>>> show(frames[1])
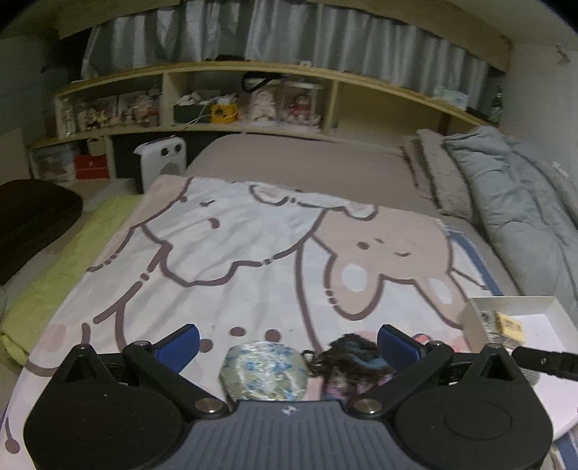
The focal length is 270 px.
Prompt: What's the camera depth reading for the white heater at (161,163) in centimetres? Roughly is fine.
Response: 91

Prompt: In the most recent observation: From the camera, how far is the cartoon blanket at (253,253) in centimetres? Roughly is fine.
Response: 43

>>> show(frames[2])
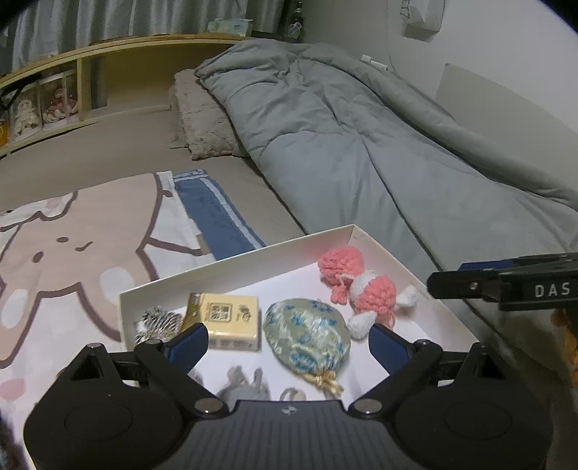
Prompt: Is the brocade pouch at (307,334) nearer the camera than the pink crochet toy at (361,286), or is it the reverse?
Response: brocade pouch

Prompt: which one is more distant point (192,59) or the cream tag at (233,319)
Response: point (192,59)

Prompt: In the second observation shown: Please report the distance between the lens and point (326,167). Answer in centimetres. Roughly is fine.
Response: 43

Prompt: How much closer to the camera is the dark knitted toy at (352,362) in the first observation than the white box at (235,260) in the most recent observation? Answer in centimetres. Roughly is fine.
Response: 5

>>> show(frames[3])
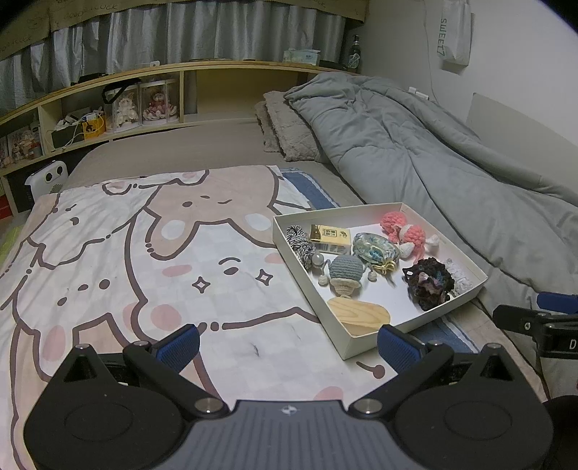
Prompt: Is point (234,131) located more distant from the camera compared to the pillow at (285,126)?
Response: yes

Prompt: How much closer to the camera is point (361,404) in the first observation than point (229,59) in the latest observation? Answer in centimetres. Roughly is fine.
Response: 103

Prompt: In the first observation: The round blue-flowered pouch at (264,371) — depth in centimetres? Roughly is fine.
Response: 24

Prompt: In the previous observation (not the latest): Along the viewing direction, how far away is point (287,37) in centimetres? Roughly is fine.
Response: 92

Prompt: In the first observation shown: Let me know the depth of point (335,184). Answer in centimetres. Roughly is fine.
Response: 72

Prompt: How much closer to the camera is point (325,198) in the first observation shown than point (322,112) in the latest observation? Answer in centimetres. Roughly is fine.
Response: 18

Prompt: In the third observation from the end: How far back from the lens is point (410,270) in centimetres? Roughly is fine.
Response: 45

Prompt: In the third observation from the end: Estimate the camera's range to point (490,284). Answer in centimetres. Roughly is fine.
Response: 45

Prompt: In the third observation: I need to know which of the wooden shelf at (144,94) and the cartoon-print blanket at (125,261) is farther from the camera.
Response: wooden shelf

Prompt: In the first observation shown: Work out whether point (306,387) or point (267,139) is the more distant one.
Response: point (267,139)

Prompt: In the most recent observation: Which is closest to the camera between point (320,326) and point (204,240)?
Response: point (320,326)

